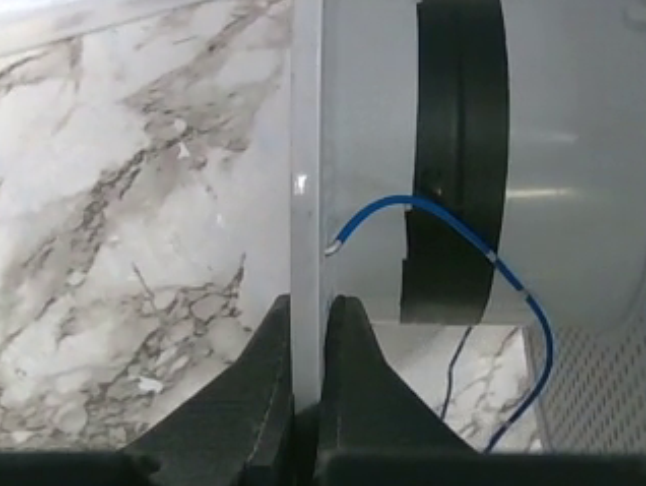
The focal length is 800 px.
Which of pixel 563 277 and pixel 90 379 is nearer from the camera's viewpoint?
pixel 563 277

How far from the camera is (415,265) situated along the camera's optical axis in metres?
0.16

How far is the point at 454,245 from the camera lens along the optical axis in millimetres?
156

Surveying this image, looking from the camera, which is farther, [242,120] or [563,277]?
[242,120]

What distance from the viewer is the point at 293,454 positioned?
81 mm

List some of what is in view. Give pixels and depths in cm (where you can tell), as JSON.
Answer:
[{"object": "taped hub", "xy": [575, 163], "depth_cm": 15.0}, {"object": "cable", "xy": [504, 271]}]

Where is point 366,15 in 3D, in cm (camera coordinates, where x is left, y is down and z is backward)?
(-0.9, -4.5, -15.5)

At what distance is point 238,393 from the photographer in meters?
0.10

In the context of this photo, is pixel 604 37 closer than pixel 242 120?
Yes

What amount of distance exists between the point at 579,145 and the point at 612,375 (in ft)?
0.16

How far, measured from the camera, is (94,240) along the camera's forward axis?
293 millimetres

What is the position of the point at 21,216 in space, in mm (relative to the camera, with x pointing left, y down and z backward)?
(108, -10, -291)

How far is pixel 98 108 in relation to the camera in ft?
0.95

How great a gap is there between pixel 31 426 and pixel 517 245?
0.21m

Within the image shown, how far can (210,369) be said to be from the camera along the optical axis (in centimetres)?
30.0

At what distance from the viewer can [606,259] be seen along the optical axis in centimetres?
15.4

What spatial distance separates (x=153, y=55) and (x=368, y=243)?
0.549ft
